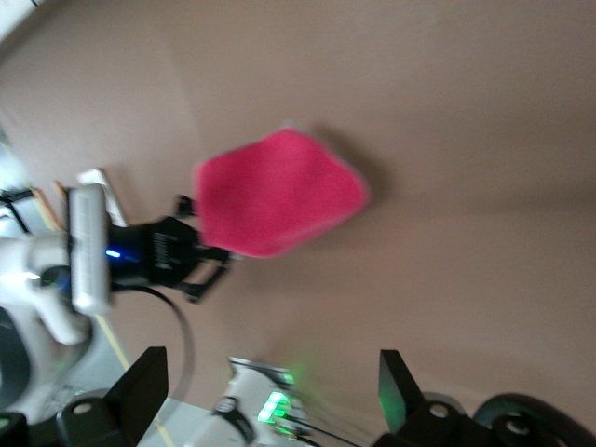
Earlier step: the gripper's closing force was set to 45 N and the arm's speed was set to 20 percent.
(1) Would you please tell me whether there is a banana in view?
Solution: No
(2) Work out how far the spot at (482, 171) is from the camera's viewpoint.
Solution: 47.4 centimeters.
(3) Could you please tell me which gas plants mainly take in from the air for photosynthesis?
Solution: Carbon dioxide
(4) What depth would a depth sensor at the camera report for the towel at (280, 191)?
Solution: 50.2 centimeters.
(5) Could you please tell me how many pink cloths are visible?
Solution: Just one
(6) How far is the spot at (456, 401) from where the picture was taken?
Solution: 65.8 centimeters.
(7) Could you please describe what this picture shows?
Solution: A robot arm with a black gripper is beside a bright pink cloth on a plain brownish surface, with parts of other robotic equipment at the edges.
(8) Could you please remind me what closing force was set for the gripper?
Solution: 45 N
